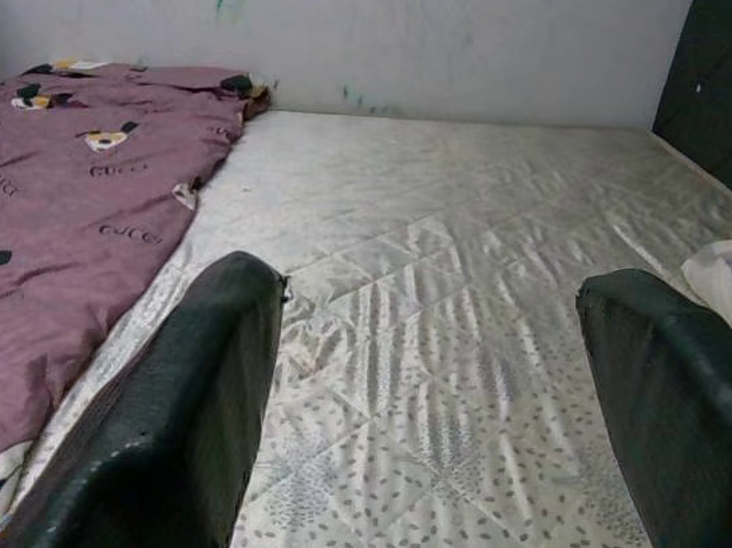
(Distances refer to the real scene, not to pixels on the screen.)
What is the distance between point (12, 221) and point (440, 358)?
27.24 inches

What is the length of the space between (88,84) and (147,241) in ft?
2.324

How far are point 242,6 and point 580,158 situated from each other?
0.900 m

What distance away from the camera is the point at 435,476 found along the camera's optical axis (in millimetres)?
523

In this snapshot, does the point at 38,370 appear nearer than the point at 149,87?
Yes

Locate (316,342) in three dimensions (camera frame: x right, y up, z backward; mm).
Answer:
(-60, -85, -678)

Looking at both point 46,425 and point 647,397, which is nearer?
point 647,397

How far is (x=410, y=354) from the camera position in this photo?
0.664m

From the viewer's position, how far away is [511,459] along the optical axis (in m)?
0.543

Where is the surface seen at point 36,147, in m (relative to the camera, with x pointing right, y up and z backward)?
(-0.637, 0.246, -1.068)

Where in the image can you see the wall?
(360, 24)

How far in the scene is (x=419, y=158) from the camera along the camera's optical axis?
120.0 centimetres

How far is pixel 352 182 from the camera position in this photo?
1.073 meters

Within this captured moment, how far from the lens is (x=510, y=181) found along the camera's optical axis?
1.119 m

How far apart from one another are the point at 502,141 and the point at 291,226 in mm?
663

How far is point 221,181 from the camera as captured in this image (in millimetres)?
1048

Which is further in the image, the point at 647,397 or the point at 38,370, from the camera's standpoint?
the point at 38,370

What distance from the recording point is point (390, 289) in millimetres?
776
